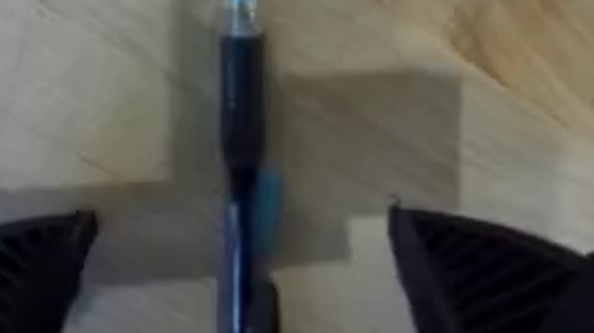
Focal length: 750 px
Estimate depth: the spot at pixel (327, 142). Around 209mm.
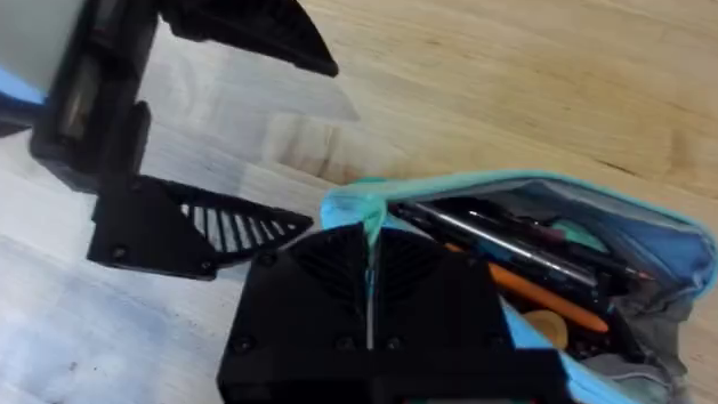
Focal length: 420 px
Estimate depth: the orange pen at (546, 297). Around 259mm.
